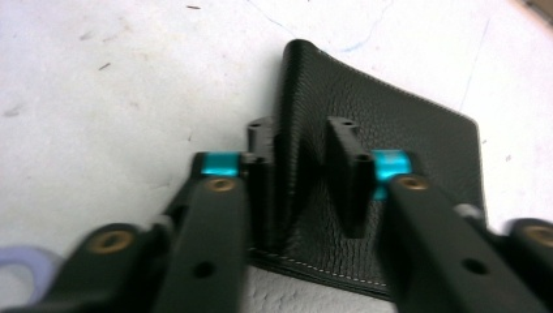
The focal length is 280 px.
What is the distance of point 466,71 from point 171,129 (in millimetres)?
186

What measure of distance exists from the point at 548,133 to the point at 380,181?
7.35 inches

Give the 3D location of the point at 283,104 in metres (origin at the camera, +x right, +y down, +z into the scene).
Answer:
(0.003, -0.019, 0.106)

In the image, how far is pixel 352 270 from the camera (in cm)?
9.3

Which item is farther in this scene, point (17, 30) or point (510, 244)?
point (17, 30)

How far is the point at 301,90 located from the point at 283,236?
5.4cm

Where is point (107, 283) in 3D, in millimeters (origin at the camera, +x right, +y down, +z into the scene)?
(-29, 22, 48)

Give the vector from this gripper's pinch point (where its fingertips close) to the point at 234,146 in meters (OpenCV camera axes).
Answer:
(-0.025, -0.010, 0.000)

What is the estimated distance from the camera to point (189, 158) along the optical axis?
106mm

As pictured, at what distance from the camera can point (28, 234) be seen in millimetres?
83

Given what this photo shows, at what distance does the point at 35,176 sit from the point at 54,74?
3.7cm

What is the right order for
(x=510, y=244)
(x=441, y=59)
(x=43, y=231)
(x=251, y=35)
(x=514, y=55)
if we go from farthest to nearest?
(x=514, y=55), (x=441, y=59), (x=251, y=35), (x=43, y=231), (x=510, y=244)

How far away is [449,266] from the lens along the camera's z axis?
0.05 m

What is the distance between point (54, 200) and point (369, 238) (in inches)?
4.09

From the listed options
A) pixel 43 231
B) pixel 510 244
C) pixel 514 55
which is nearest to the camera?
pixel 510 244

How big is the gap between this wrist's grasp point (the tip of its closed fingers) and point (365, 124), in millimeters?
34

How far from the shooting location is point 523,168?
0.550 feet

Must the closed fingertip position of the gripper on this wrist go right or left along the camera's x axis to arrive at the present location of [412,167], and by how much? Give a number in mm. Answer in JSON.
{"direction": "right", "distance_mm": 32}

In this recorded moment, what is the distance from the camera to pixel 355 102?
118mm

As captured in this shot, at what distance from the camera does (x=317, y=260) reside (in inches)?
3.55

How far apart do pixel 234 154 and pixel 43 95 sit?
0.235 ft

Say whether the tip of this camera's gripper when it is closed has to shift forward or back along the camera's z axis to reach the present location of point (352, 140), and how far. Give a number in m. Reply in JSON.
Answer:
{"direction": "back", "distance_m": 0.021}

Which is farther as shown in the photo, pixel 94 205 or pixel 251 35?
pixel 251 35

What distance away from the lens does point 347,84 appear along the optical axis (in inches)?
4.75

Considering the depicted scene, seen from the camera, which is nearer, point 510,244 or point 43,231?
point 510,244

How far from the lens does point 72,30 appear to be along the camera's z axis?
0.351 ft

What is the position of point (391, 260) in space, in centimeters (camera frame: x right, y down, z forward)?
(2.8, 2.6, 6.9)
